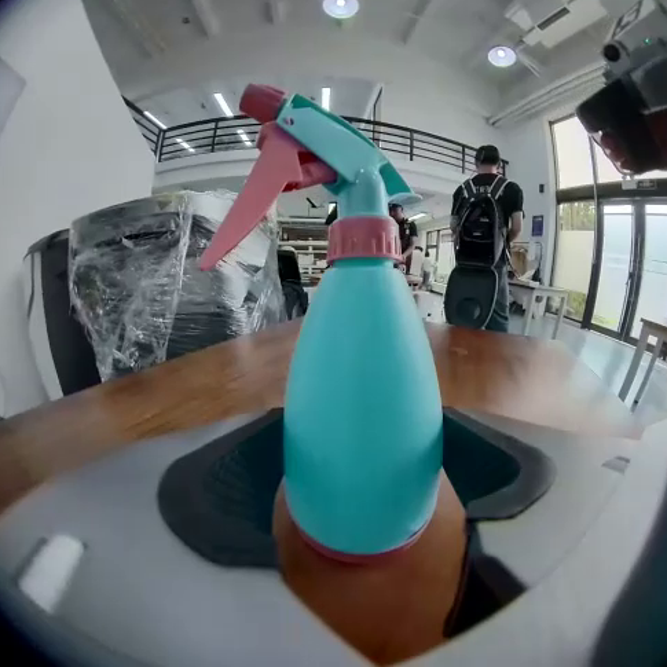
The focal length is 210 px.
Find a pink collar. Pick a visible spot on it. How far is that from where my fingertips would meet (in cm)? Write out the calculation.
Where the fingertips would meet: pixel (379, 403), depth: about 11.0 cm
Pink collar: pixel (363, 239), depth: about 7.0 cm
Ahead = object depth - fingertip depth = 7.0 - 11.0 = -4.0 cm
Right of the fingertips: about -0.9 cm
Down from the fingertips: about -7.7 cm
Straight-line distance = sqrt(ahead^2 + right^2 + down^2) = sqrt((-4.0)^2 + (-0.9)^2 + (-7.7)^2) = 8.7 cm
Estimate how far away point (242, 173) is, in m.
2.86
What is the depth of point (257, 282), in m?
0.53
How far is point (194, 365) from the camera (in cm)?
22.6
